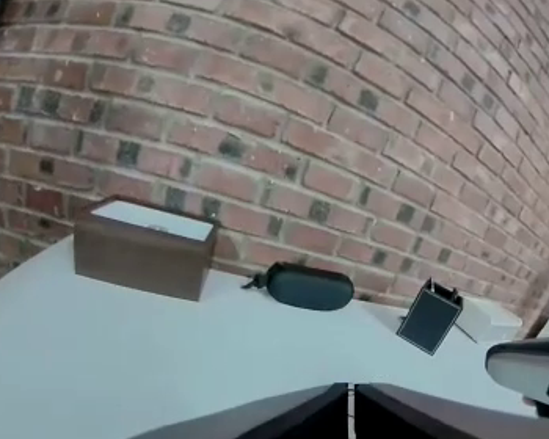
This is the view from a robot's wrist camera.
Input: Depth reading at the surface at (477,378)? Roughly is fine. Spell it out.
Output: Eleven inches.
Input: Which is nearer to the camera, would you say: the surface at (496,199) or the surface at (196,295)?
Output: The surface at (196,295).
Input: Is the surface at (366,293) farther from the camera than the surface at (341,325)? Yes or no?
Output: Yes.
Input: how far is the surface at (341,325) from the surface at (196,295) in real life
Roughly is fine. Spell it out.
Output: Ten inches.
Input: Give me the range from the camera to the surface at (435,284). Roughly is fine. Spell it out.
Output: Sixteen inches.
